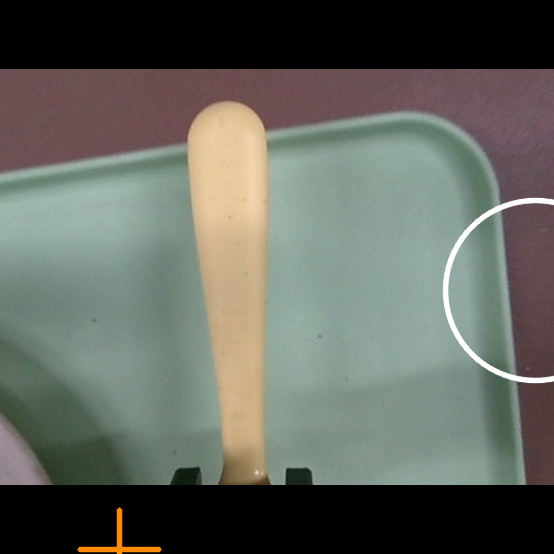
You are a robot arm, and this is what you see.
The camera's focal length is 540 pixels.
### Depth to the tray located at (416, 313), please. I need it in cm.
Approx. 21.2 centimetres

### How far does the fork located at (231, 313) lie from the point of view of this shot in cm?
Approx. 14.1 centimetres

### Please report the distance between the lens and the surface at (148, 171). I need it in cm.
Approx. 20.6 centimetres

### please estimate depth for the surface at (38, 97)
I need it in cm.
Approx. 20.6 centimetres

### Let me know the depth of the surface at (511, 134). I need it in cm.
Approx. 20.9 centimetres

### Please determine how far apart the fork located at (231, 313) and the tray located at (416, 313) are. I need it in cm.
Approx. 9.7 centimetres

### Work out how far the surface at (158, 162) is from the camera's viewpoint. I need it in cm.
Approx. 20.3 centimetres

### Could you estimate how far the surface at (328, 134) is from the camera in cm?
Approx. 20.3 centimetres

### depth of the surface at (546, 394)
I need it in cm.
Approx. 21.8 centimetres

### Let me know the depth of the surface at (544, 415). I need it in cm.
Approx. 21.9 centimetres

